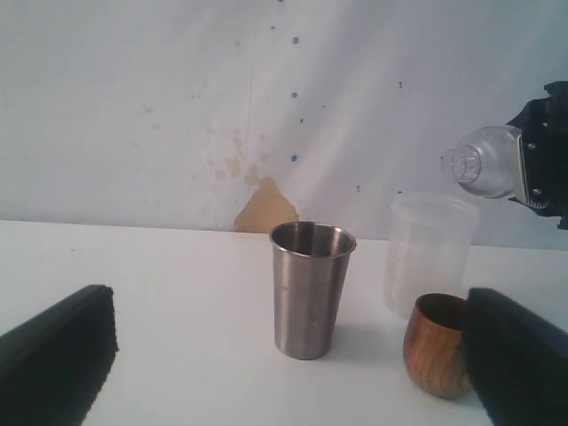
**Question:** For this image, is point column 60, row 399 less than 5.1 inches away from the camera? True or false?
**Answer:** True

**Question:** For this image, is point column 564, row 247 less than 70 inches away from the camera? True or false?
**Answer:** True

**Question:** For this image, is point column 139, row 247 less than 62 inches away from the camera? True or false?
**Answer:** True

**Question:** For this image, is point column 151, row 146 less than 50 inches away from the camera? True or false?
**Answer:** True

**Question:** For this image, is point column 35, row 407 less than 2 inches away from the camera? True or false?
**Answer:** False

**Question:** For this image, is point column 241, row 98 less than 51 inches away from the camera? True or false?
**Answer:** True

